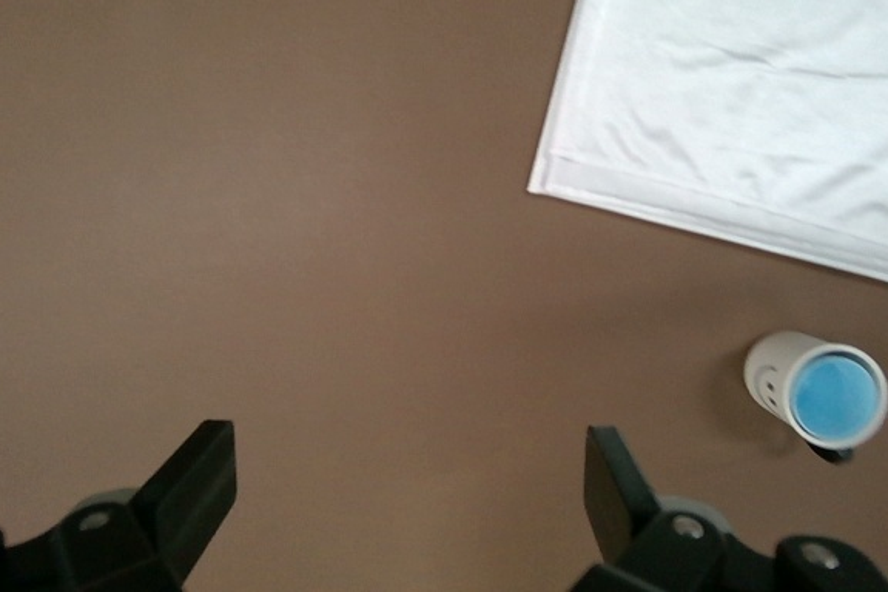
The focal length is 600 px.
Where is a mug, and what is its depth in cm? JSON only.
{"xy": [768, 369], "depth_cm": 58.0}
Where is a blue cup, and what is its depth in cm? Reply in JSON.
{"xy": [837, 395], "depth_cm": 54.3}
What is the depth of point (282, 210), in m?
0.619
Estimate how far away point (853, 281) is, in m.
0.622
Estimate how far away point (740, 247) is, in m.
0.621
